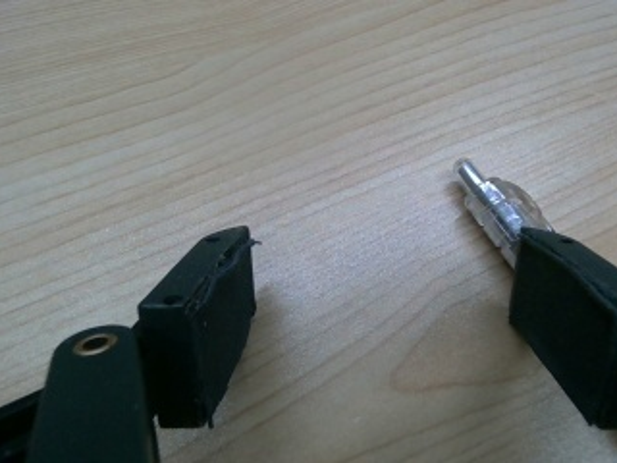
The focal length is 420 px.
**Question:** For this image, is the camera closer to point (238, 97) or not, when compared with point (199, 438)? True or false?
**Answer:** False

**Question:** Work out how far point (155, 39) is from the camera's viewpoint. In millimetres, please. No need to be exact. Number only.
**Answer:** 165

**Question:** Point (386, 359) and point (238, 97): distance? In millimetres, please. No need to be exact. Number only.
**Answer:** 100

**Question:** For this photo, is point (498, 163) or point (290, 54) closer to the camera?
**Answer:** point (498, 163)

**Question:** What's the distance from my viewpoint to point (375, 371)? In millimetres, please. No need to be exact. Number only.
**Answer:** 98

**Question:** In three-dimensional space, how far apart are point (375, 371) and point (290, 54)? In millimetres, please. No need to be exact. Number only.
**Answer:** 117

